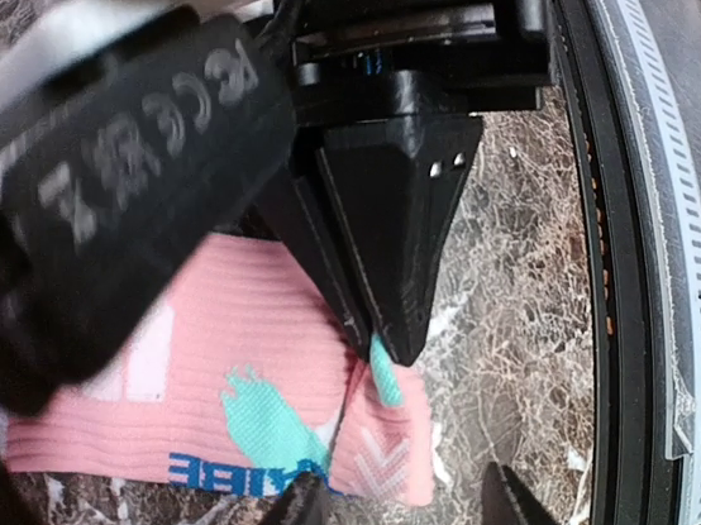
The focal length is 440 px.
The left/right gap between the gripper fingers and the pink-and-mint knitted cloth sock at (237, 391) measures 5.1 centimetres to the left.
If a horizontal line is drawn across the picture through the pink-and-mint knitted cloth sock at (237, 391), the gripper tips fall below it.
